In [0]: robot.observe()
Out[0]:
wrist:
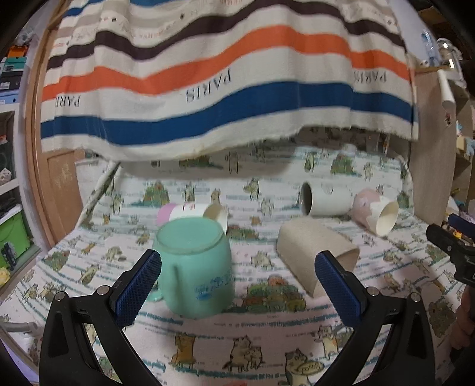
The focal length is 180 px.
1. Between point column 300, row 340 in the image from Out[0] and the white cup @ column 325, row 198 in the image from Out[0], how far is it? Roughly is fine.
Approximately 12 inches
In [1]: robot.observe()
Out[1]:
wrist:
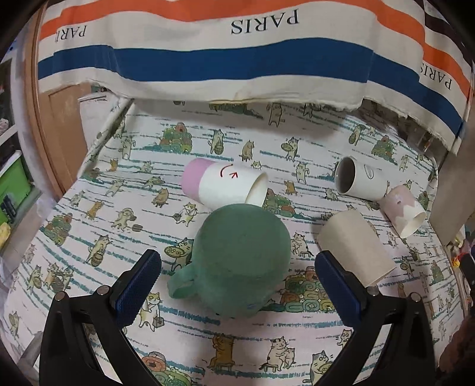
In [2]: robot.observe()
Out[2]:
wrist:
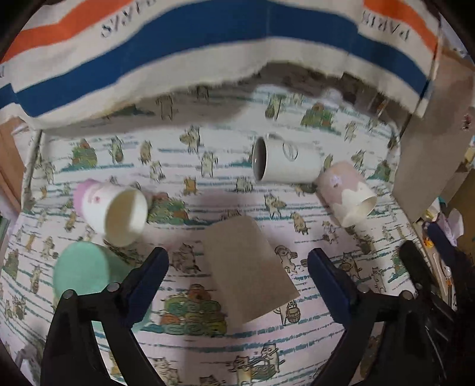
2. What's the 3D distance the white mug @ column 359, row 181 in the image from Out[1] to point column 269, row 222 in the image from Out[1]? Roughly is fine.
Approximately 11 inches
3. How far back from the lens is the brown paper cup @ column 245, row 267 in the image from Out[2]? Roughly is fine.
Approximately 6 inches
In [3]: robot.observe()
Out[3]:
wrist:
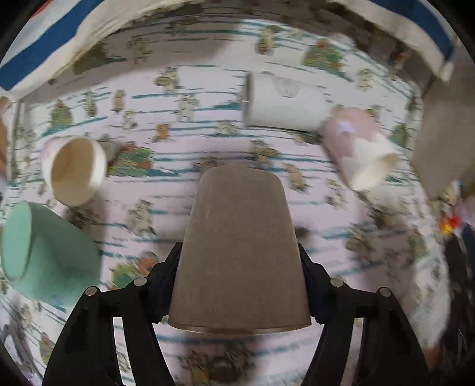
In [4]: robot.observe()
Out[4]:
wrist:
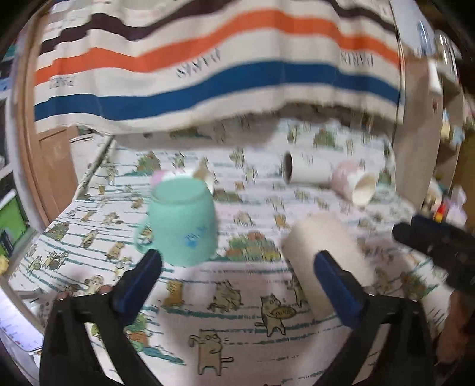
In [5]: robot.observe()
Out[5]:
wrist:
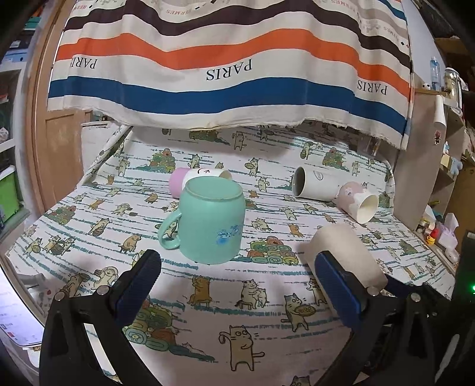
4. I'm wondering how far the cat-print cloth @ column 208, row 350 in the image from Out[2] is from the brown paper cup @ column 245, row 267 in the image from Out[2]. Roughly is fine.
Approximately 4 inches
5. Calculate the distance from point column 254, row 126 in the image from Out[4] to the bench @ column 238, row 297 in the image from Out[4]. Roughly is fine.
Approximately 16 inches
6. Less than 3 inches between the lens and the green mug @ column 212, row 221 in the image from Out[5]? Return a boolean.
False
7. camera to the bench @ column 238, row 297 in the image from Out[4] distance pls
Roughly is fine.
Approximately 7 inches
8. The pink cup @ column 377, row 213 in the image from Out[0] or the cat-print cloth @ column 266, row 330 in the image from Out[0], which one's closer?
The cat-print cloth
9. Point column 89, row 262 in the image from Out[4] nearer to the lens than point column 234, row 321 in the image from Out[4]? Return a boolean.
False
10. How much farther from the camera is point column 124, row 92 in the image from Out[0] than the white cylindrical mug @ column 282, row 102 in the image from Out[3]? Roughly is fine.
4 inches
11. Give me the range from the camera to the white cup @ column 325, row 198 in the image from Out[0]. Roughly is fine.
Approximately 14 inches
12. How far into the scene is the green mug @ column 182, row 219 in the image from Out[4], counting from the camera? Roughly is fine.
Approximately 7 inches
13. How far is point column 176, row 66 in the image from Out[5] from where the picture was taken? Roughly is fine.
Approximately 14 inches
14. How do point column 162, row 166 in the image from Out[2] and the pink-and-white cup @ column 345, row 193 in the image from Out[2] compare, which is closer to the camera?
The pink-and-white cup @ column 345, row 193 in the image from Out[2]
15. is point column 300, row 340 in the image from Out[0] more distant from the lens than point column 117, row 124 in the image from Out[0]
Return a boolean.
False
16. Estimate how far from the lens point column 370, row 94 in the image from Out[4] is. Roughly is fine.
Approximately 14 inches
